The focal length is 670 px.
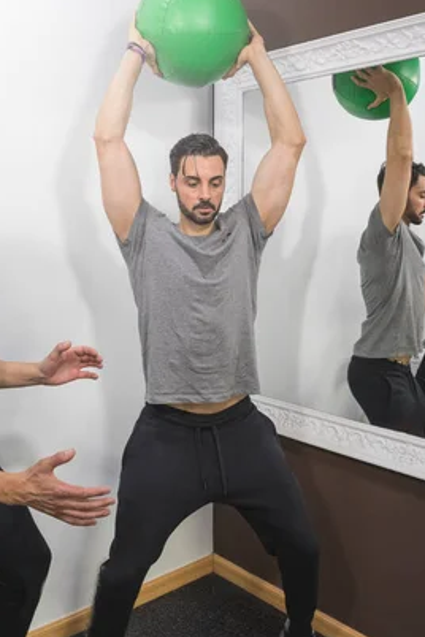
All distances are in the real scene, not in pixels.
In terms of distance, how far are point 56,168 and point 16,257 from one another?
1.06 feet

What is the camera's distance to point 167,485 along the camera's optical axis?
6.14 feet

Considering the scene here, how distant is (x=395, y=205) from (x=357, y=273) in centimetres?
26

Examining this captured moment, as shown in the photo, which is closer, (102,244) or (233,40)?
(233,40)

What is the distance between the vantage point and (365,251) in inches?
84.5

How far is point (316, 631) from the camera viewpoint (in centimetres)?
241

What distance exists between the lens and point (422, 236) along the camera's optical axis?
6.53 feet

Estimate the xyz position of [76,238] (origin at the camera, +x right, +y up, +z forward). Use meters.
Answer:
(-0.46, 0.27, 2.28)

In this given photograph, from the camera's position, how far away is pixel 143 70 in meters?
2.41

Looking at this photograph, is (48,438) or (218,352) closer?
(218,352)

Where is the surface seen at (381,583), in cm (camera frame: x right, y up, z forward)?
(55, -87, 223)

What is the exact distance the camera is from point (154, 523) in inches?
73.6

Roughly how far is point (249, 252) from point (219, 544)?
1434 mm

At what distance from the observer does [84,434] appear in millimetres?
2380

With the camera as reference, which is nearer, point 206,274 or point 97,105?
point 206,274

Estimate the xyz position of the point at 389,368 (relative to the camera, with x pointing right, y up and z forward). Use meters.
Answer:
(0.55, -0.16, 2.13)

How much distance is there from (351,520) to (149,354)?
96 centimetres

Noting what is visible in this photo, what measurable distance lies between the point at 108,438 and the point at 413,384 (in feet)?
3.58

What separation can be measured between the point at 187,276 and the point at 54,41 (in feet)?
3.12

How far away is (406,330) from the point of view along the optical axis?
2.08m

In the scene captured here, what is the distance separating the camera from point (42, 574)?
6.09 feet
